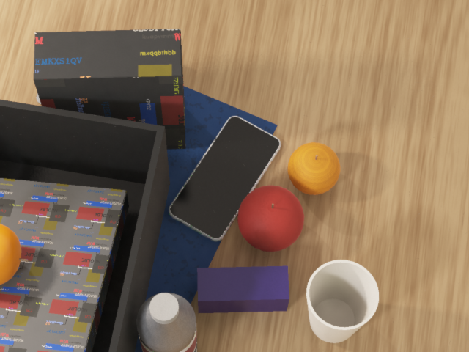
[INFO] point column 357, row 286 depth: 1.3m.
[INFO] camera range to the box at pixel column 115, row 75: 1.2m.
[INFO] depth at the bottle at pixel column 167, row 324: 1.2m.
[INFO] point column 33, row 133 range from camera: 1.3m.
